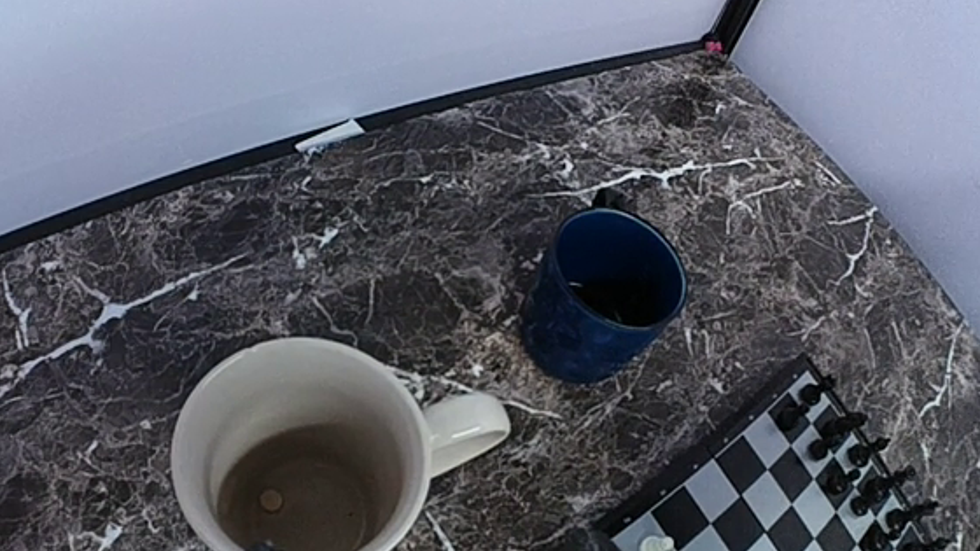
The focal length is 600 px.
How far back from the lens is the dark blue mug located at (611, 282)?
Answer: 39.9cm
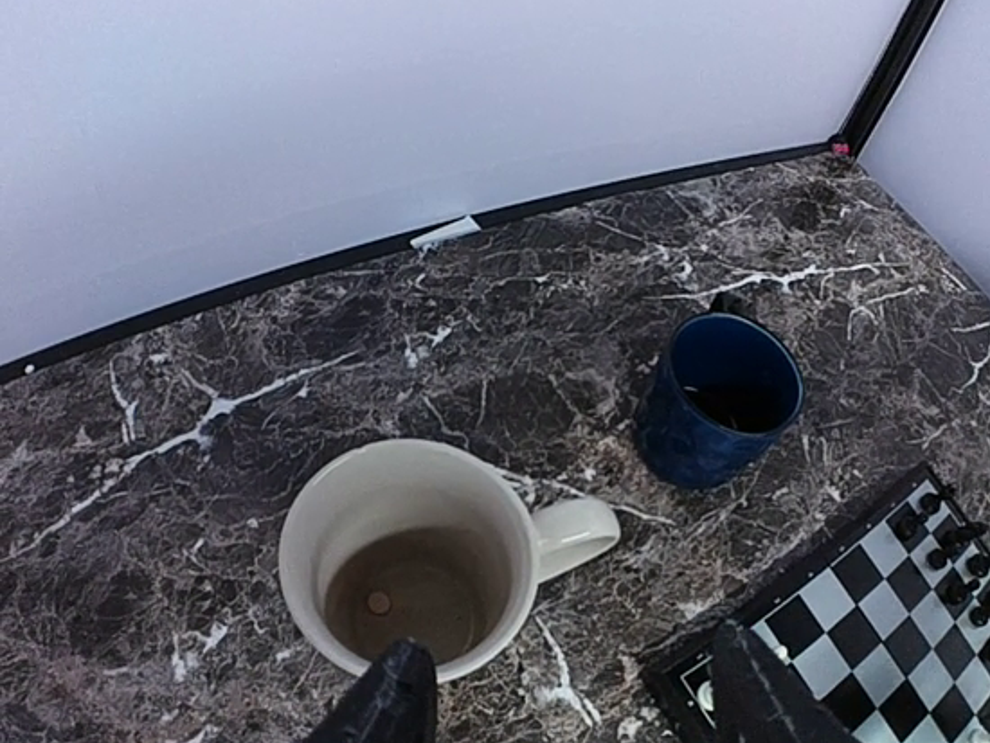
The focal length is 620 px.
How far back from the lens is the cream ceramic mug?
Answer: 24.9cm
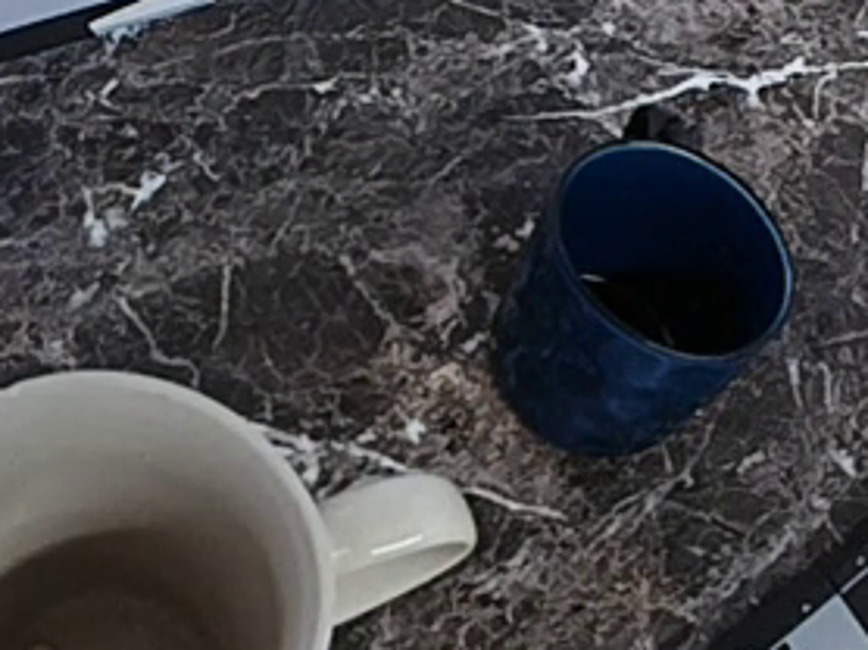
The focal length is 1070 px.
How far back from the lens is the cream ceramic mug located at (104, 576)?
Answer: 30.3cm
